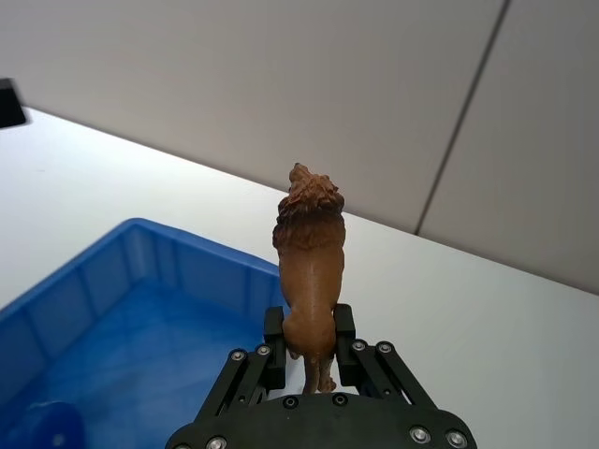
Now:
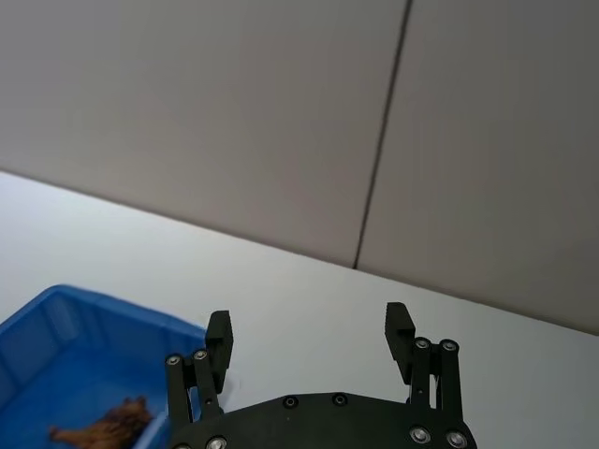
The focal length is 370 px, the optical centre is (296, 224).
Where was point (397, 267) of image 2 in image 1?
[462, 235]
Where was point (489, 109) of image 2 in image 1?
out of view
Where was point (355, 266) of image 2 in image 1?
[417, 231]
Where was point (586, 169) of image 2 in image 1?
out of view
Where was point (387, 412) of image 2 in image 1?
on the gripper
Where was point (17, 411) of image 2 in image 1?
[96, 339]
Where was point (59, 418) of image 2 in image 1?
[138, 351]
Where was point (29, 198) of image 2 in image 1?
[81, 142]
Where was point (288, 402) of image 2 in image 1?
on the gripper
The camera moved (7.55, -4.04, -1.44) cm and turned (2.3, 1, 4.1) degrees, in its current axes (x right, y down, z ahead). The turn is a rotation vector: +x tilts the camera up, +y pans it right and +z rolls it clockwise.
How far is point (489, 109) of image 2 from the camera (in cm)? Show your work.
Match in image 1: out of view, so can't triangulate
Estimated depth: about 36.8 cm
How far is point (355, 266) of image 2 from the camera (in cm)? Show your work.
Match in image 1: (417, 231)
Lens distortion: small
Without the rotation = (417, 231) rotated by (-2.3, -1, -4.1) degrees = (411, 237)
Parallax in x = 411 - 355 = 56 px
Pixels from centre = 411 - 296 = 115 px
Depth = (focal length * move right - pixels from centre * move ahead) / parallax = (370 * 7.55 - 115 * (-1.44)) / 56 = (2793.5 - (-165.6)) / 56 = 2959.1 / 56 = 52.8 cm
